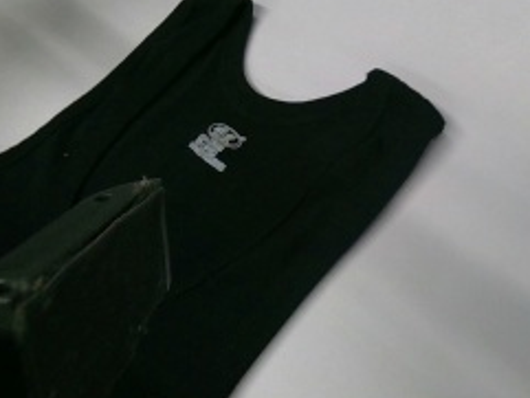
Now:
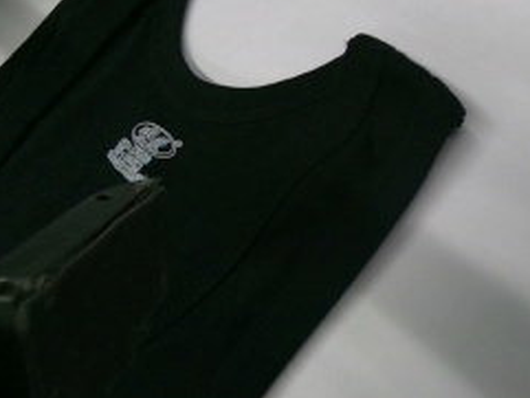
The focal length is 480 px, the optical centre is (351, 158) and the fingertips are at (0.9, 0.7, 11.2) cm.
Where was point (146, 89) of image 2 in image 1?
[217, 99]
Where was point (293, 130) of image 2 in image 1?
[326, 132]
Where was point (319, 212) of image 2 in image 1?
[342, 187]
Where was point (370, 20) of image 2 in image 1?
[383, 59]
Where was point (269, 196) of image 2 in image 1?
[308, 175]
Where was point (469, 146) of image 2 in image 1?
[446, 145]
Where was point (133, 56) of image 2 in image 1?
[207, 76]
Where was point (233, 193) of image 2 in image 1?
[282, 172]
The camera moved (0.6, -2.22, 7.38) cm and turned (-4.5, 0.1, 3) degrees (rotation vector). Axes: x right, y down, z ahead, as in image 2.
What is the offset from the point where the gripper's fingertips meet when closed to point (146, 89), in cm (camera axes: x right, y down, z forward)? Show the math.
Same point in image 1: (217, 99)
Lens distortion: small
Corrected for the turn = (217, 99) rotated by (4.5, -0.1, -3) degrees = (211, 68)
Shift in x = 211 - 146 = 65 px
Pixels from centre = 211 - 351 = -140 px
Depth = (focal length * move right - pixels from centre * move ahead) / shift = (480 * 0.6 - (-140) * 7.38) / 65 = (288 - (-1033.2)) / 65 = 1321.2 / 65 = 20.3 cm
Right of the camera = (x - centre x) * depth / focal length = (146 - 351) * 20.3 / 480 = -8.7 cm
Down from the camera = (y - centre y) * depth / focal length = (89 - 158) * 20.3 / 480 = -2.9 cm
From the fingertips = (right, down, depth) - fingertips = (-8.7, -2.9, 20.3) - (0.9, 0.7, 11.2) = (-9.6, -3.6, 9.1) cm
If I closed now, would that point be between the fingertips? no
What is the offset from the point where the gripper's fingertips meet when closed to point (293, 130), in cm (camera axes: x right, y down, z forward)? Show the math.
Same point in image 1: (326, 132)
Lens distortion: small
Corrected for the turn = (326, 132) rotated by (4.5, -0.1, -3) degrees = (323, 95)
Shift in y = 95 - 130 = -35 px
Pixels from centre = 95 - 158 = -63 px
Depth = (focal length * move down - pixels from centre * move ahead) / shift = (480 * (-2.22) - (-63) * 7.38) / (-35) = (-1065.6 - (-464.94)) / (-35) = -600.66 / (-35) = 17.2 cm
Right of the camera = (x - centre x) * depth / focal length = (293 - 351) * 17.2 / 480 = -2.1 cm
Down from the camera = (y - centre y) * depth / focal length = (130 - 158) * 17.2 / 480 = -1.0 cm
From the fingertips = (right, down, depth) - fingertips = (-2.1, -1.0, 17.2) - (0.9, 0.7, 11.2) = (-3.0, -1.7, 6.0) cm
If I closed now, would that point be between the fingertips? no
